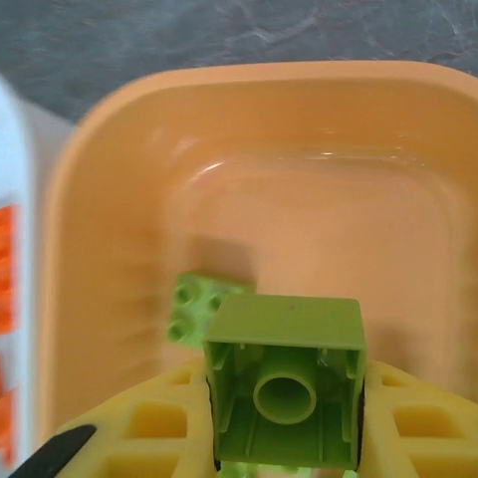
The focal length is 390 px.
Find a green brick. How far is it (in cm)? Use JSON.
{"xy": [285, 358], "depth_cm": 8.1}
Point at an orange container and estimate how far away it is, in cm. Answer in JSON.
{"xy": [395, 186], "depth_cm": 16.8}
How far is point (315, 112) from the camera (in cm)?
13.6
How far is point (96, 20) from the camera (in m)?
0.201
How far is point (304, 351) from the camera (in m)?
0.083
